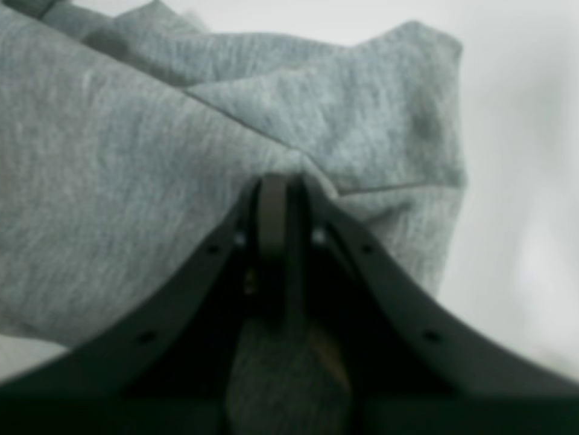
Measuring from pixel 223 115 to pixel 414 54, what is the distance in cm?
6.9

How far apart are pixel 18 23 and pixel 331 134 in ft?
0.459

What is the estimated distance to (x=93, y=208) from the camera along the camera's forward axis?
138 millimetres

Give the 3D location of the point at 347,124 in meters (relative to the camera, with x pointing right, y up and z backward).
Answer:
(0.020, 0.032, -0.114)

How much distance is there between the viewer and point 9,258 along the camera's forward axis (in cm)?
13.7

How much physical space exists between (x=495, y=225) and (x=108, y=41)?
17.4 cm

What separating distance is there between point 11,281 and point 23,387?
0.117 m

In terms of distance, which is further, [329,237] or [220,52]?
[220,52]

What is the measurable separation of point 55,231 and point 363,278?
0.132 m

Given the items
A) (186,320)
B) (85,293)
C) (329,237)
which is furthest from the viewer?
(85,293)

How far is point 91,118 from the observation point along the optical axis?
0.134m

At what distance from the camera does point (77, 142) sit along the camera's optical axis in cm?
13.7

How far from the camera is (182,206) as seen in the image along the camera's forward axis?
0.423 feet

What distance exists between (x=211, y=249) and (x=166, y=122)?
66 millimetres

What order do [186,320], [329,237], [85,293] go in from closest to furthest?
1. [186,320]
2. [329,237]
3. [85,293]

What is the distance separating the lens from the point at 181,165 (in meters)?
0.127

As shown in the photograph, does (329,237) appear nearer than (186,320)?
No

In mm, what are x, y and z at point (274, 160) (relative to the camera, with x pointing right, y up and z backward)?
(-5, 20, -117)

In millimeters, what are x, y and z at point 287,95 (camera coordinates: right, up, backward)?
(-1, 44, -119)

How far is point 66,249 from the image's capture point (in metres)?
0.137

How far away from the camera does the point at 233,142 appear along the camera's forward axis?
0.120 meters

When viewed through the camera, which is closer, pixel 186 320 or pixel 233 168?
pixel 186 320

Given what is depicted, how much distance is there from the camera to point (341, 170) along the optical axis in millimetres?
114
